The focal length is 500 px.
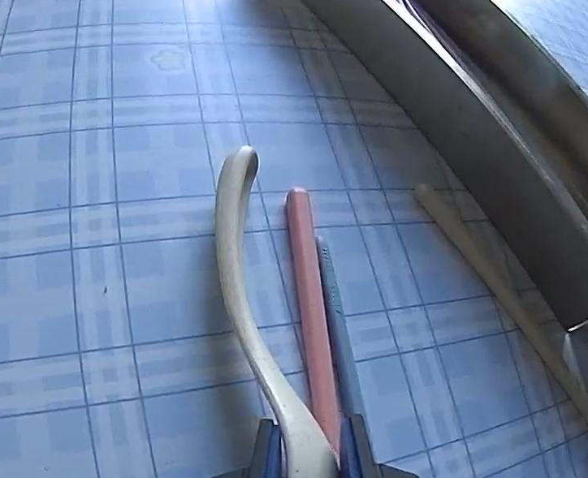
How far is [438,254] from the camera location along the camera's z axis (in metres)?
0.194

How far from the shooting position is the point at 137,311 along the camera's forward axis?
0.147 metres

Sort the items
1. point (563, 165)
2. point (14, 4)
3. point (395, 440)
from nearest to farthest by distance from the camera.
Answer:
point (395, 440) < point (14, 4) < point (563, 165)

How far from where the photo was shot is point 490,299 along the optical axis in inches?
7.52

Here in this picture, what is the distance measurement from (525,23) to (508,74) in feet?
0.433

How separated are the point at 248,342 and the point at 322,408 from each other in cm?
3.1

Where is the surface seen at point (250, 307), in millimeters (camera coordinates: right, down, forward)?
(-14, 22, 159)

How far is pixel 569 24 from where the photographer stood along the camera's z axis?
0.390 meters

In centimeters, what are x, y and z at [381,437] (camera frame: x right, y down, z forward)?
(2.8, 6.3, 14.9)

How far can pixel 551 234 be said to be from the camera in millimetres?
185

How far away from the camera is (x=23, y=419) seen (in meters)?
0.120

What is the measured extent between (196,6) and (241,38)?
0.107 ft

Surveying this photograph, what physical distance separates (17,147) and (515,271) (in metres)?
0.207

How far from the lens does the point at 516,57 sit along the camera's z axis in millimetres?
251

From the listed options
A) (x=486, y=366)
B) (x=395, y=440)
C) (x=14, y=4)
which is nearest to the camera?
(x=395, y=440)

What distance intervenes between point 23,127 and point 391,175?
14.8 centimetres

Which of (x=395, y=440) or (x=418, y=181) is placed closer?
(x=395, y=440)

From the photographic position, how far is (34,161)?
0.162 metres

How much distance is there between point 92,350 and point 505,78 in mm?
255

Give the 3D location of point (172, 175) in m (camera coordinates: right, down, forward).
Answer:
(-0.043, -0.023, 0.175)

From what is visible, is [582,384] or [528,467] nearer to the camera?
[528,467]

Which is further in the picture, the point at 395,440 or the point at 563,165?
the point at 563,165

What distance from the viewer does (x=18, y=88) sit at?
175mm
